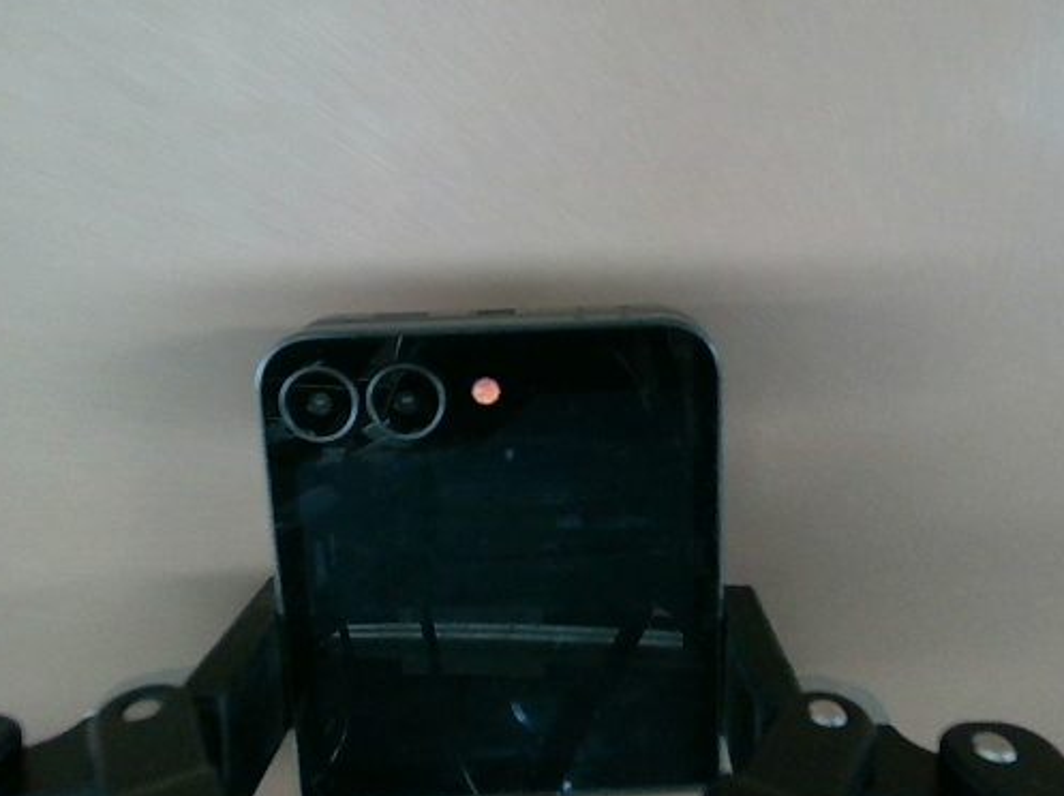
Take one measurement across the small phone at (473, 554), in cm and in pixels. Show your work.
Actual size ≈ 6.9 cm
Edges: (278, 560), (718, 547)
Size in the image = √((718 − 278)² + (560 − 547)²) = 440 px
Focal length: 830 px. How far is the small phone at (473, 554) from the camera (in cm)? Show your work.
Depth = focal length × actual size ÷ size in the image = 830 × 6.9 ÷ 440 = 13.0 cm
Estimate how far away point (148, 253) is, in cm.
16.1
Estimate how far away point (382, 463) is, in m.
0.125
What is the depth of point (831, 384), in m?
0.183
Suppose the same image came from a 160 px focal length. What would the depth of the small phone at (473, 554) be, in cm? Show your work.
Depth = focal length × actual size ÷ size in the image = 160 × 6.9 ÷ 440 = 2.5 cm
